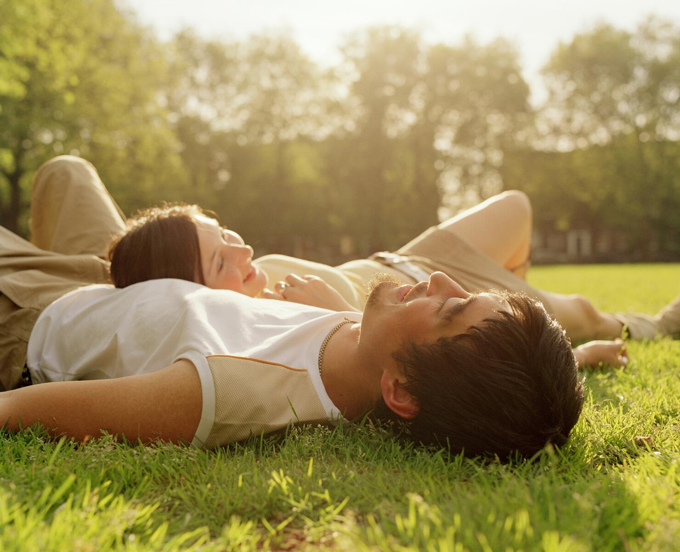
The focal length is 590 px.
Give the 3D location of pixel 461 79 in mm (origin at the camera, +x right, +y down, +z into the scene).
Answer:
(8298, -13494, 40594)

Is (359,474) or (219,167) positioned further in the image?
(219,167)

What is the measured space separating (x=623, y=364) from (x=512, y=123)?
4043 cm

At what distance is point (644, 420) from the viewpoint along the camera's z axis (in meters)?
2.82

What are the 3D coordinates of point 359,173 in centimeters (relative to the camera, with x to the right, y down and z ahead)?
(137, -702, 4066)

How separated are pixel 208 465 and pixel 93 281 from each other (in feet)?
8.20

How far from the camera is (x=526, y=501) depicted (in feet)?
5.71

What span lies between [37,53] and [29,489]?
21.7 metres

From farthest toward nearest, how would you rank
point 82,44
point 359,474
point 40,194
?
point 82,44, point 40,194, point 359,474

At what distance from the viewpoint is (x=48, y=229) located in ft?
16.4

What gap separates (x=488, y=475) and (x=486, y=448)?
16cm

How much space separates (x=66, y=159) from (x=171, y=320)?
9.84 feet

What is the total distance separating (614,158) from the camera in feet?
142

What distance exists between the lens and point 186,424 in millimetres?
2344

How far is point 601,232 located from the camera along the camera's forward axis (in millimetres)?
54344

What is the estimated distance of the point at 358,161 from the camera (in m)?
40.4

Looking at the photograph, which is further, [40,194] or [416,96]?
[416,96]

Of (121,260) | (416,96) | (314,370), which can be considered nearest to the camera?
(314,370)

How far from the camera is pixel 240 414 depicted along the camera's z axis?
7.84ft

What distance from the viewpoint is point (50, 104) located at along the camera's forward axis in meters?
23.5

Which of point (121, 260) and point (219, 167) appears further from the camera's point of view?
point (219, 167)

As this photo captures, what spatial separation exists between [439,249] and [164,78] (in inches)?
1234

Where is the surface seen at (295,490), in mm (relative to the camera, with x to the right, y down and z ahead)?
(-149, 715, 1975)
